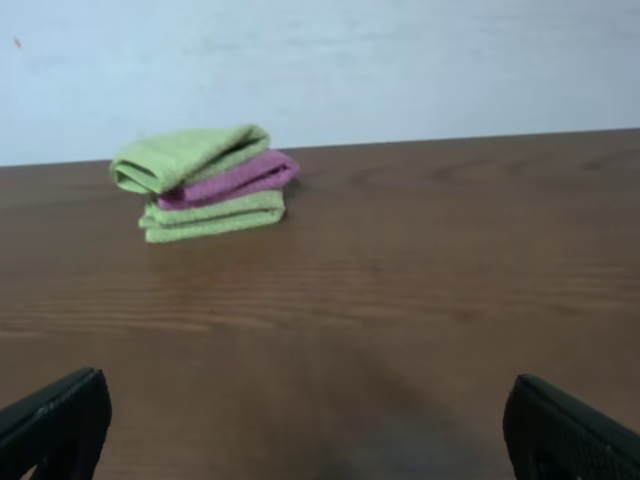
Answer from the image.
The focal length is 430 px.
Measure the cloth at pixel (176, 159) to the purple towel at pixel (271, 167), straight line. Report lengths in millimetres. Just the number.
106
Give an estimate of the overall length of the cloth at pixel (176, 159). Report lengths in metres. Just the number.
0.18
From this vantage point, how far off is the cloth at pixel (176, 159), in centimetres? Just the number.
44
